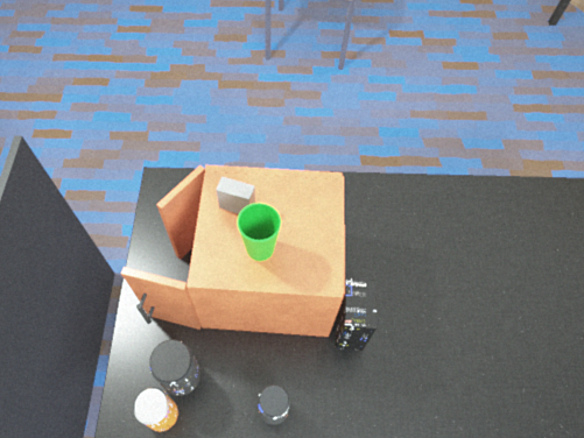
The spot at x=351, y=241 sits 1.3 m from the camera.
Relative to the camera, the can at x=155, y=409 sits at a depth of 1.0 m.
From the camera's viewpoint, the closer of the jar at x=175, y=367 and the spot at x=90, y=82 is the jar at x=175, y=367.
Weighing the box at x=357, y=315 against the spot at x=74, y=310 for camera distance, the nearer is the box at x=357, y=315.
The range from the camera to the spot at x=394, y=57 is 2.7 m.
